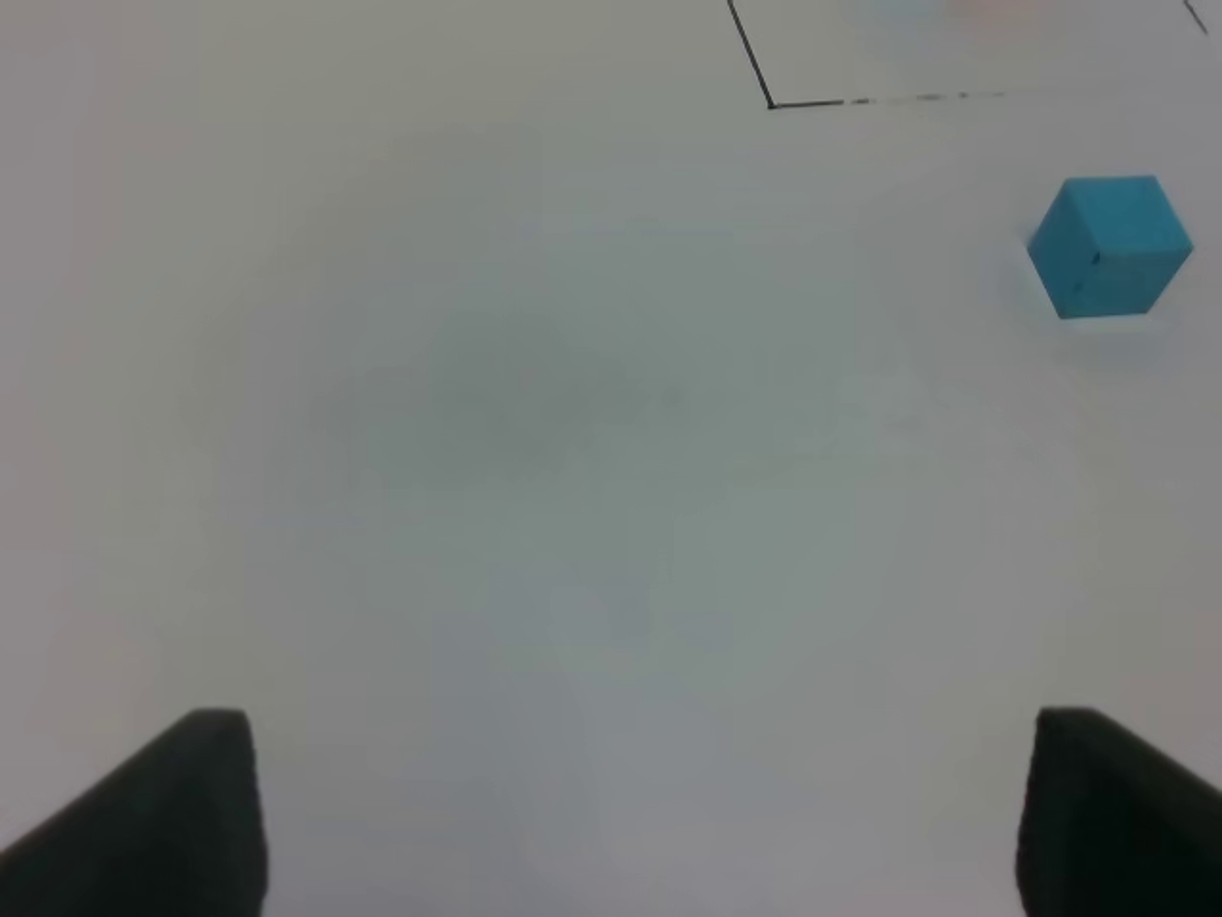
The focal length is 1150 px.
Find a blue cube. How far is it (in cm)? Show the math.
Pixel: (1112, 247)
Edge pixels: (1106, 176), (1113, 315)
Apparent span = √((1113 - 1106)² + (315 - 176)²) = 139 px
Actual span ≈ 5.0 cm
Distance = focal length · actual span / apparent span = 1150 · 5.0 / 139 = 41.4 cm
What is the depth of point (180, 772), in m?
0.102
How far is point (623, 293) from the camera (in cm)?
42.2
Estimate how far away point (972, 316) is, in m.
0.427
